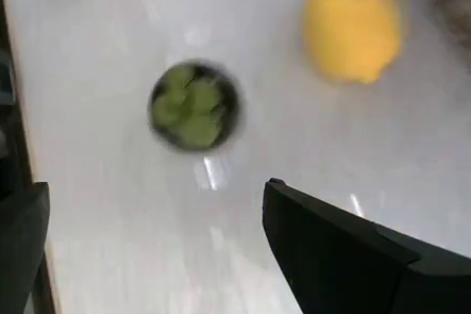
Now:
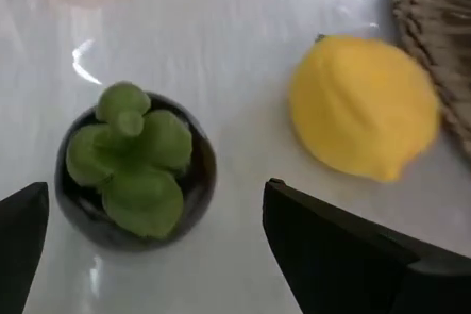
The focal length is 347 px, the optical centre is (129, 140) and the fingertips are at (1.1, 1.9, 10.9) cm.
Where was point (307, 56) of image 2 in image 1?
out of view
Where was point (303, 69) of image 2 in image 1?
[307, 8]
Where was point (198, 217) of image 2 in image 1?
[231, 130]
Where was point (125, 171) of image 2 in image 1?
[182, 117]
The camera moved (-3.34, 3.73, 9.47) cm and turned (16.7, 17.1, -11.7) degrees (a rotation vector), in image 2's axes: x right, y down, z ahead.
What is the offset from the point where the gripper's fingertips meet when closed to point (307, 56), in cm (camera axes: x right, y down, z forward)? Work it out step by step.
Match in image 1: out of view, so can't triangulate
Depth ≈ 16.3 cm
Right of the camera = (x - centre x) * depth / focal length = (307 - 129) * 16.3 / 347 = 8.4 cm
Down from the camera = (y - centre y) * depth / focal length = (56 - 140) * 16.3 / 347 = -3.9 cm
Offset = (right, down, depth) - fingertips = (8.4, -3.9, 16.3) - (1.1, 1.9, 10.9) = (7.3, -5.8, 5.4) cm
Between the fingers? no
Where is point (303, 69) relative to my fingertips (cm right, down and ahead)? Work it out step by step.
Match in image 1: (307, 8)
Lens distortion: small
With the camera's turn undone = (307, 8) rotated by (-16.7, -17.1, 11.7) degrees = (195, 145)
Disparity in x = 195 - 303 = -108 px
Pixels from centre = 195 - 129 = 66 px
Depth = (focal length * move right - pixels from centre * move ahead) / disparity = (347 * (-3.34) - 66 * 9.47) / (-108) = (-1158.98 - 625.02) / (-108) = -1784 / (-108) = 16.5 cm
Right of the camera = (x - centre x) * depth / focal length = (303 - 129) * 16.5 / 347 = 8.3 cm
Down from the camera = (y - centre y) * depth / focal length = (69 - 140) * 16.5 / 347 = -3.4 cm
Offset = (right, down, depth) - fingertips = (8.3, -3.4, 16.5) - (1.1, 1.9, 10.9) = (7.2, -5.3, 5.6) cm
Between the fingers? no
